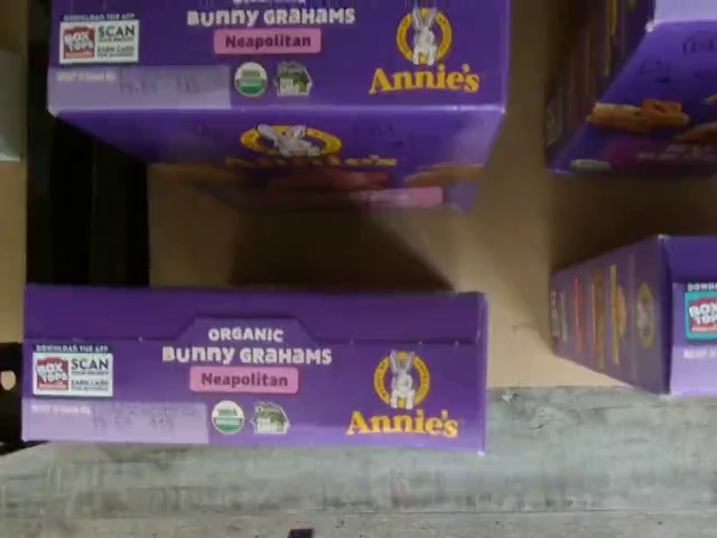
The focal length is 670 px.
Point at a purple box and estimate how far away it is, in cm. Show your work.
Position in the image: (217, 367)
Endpoints: (23, 363), (485, 372)
Apparent span = sqrt((485 - 23)**2 + (372 - 363)**2) = 462 px
True span ~ 13.4 cm
Depth = focal length * true span / apparent span = 670 * 13.4 / 462 = 19.4 cm
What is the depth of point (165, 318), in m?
0.196
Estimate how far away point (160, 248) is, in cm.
40.6
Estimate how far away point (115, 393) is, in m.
0.197
